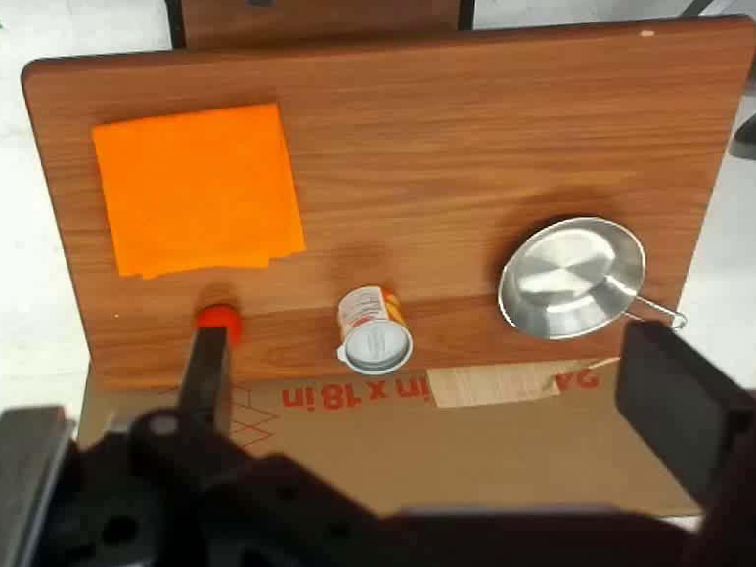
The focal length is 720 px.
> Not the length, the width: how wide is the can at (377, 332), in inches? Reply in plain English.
Around 2.4 inches, I'd say.
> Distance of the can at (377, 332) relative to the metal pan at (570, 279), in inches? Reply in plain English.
They're about 7.5 inches apart.
